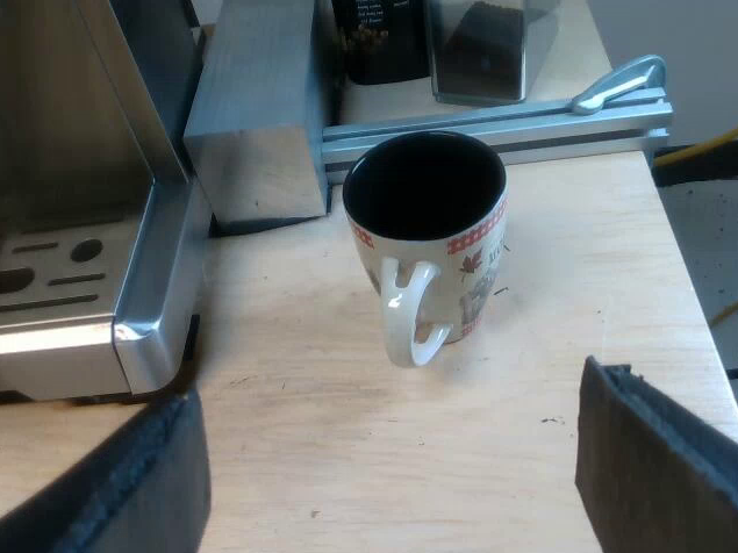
Q1. Estimate the camera's range to the espresso machine at column 79, row 231. Use inches. Just the number.
A1. 17.6

Q2. Identify the one closer to the camera: the spot at pixel column 461, row 330 or the spot at pixel column 322, row 532.
A2. spot at pixel column 322, row 532

Q3. Quick one: depth of the white mug at column 428, row 243? Use inches. Just the number.
A3. 13.1

Q4. How far off is the spot at pixel column 718, row 101 from whoever took this picture? Use inches. Just the number.
A4. 51.4

Q5. What's the camera depth reading for the spot at pixel column 335, row 423? Use inches. Just the number.
A5. 15.3

Q6. please estimate depth for the spot at pixel column 341, row 374
Use inches. Just the number.
A6. 16.1

